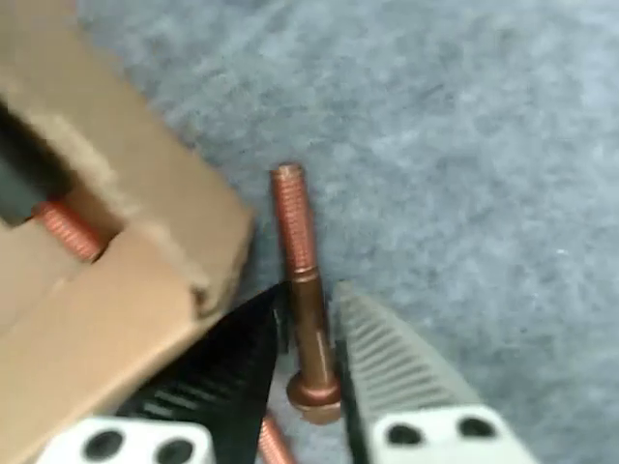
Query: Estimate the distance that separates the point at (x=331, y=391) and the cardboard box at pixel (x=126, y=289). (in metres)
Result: 0.062 metres
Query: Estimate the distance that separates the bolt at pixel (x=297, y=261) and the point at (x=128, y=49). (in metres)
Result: 0.065 metres
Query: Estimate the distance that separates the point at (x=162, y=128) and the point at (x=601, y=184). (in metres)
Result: 0.109 metres
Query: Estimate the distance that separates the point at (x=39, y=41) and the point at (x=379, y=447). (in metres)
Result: 0.093 metres
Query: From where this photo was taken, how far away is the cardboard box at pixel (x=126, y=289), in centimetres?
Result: 9.1 centimetres
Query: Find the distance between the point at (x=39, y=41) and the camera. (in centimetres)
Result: 7.9 centimetres
